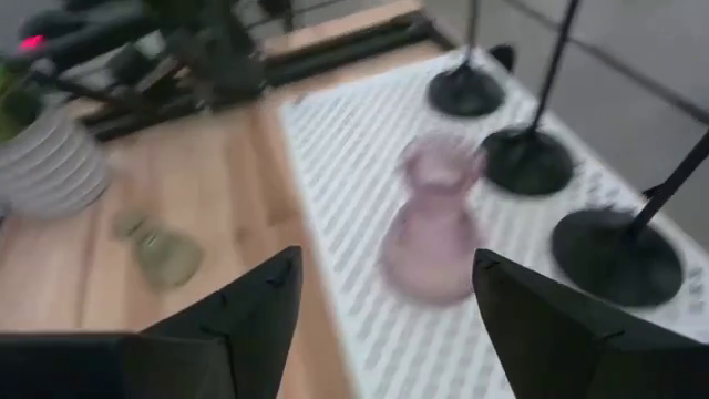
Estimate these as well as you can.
[request] How far back from the lens is the point at (667,23)?
[reply] 188.7 cm
[request] what is distance of the point at (284,69) to the camera
[reply] 62.1 cm
[request] Kindly provide the distance between the point at (284,69) and the point at (667,23).
[reply] 229.5 cm
[request] Please report the distance between the lens and the point at (655,128).
[reply] 150.6 cm
[request] How far from the camera would you say the point at (551,243) is?
[reply] 21.9 cm
[request] Estimate, in the real 3D scene, the distance from the point at (655,128) to the point at (664,223).
[reply] 170.6 cm
